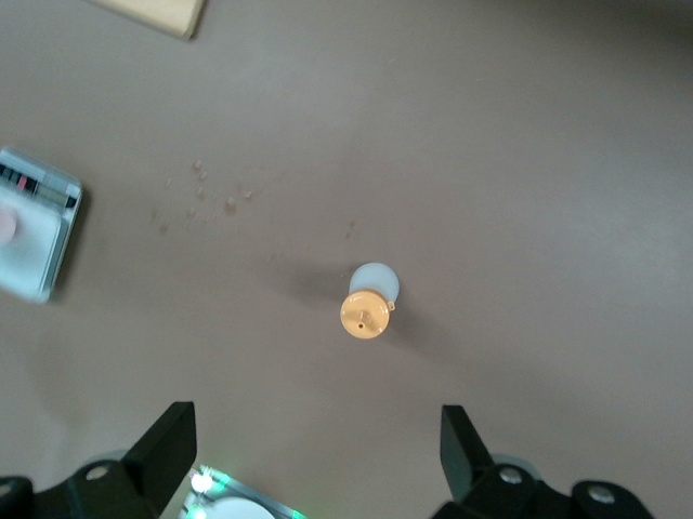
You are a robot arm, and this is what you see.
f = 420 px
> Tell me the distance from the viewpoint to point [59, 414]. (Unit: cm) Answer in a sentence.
Point [59, 414] appears at a camera distance of 70.9 cm.
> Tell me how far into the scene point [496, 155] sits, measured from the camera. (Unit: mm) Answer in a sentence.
Looking through the camera, point [496, 155] is about 563 mm away.
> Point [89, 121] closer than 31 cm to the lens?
No
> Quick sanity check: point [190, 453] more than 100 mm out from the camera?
Yes
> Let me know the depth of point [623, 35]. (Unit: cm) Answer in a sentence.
Point [623, 35] is at a depth of 52.4 cm.
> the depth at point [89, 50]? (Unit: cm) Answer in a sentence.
The depth of point [89, 50] is 61.5 cm.
